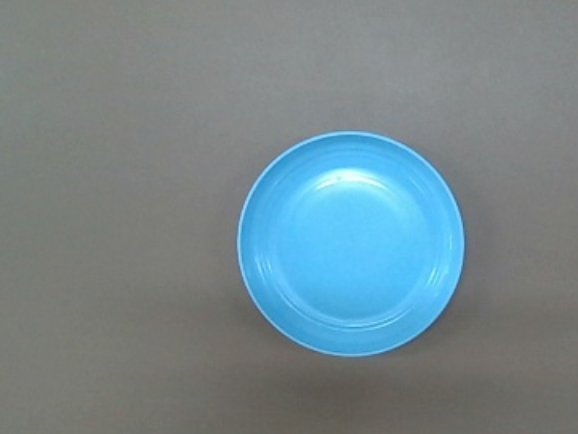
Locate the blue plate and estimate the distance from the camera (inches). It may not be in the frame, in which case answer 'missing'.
column 351, row 245, 22.0 in
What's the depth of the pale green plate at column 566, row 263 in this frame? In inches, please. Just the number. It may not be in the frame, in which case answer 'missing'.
missing
